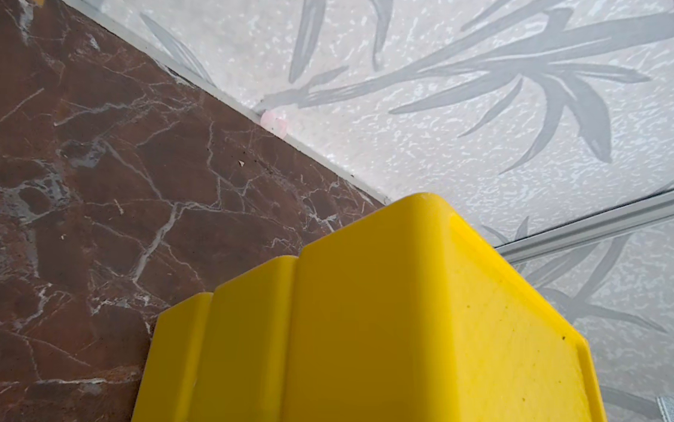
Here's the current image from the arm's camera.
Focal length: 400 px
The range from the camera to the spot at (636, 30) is 50 cm.
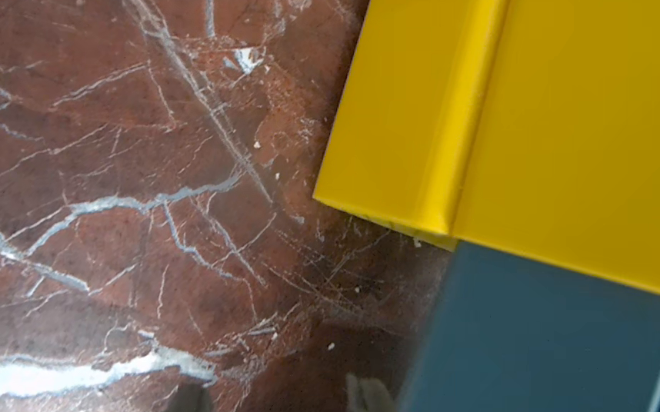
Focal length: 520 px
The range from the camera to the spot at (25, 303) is 17 cm.
